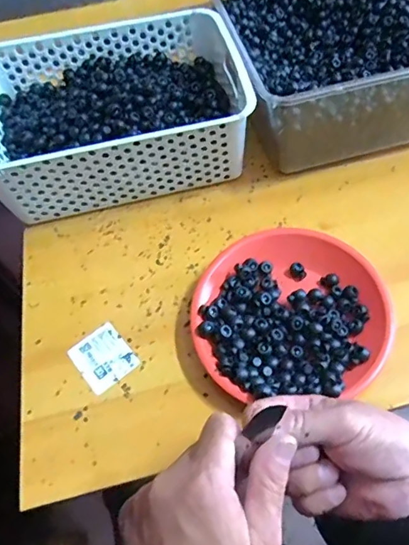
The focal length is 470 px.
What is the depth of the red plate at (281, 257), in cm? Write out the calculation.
Endpoints: (189, 315), (394, 315)
Physical size ≈ 20.7 cm
Size in pixels = 394 − 189 = 205 px
Distance = focal length × physical size ÷ size in pixels = 470 × 20.7 ÷ 205 = 47.5 cm
